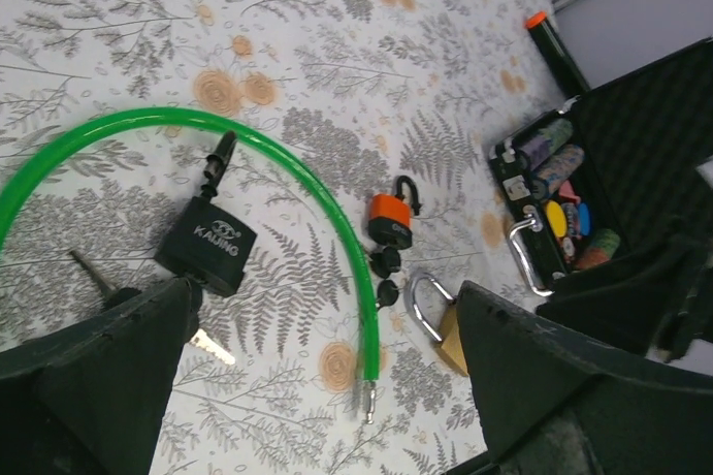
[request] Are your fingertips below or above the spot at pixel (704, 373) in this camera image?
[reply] Above
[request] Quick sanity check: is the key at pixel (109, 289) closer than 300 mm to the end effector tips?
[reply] Yes
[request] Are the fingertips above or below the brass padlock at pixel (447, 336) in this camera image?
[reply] Above
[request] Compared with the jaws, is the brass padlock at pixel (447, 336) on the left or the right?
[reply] Right
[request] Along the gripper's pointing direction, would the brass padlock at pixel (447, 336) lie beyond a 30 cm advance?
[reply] No
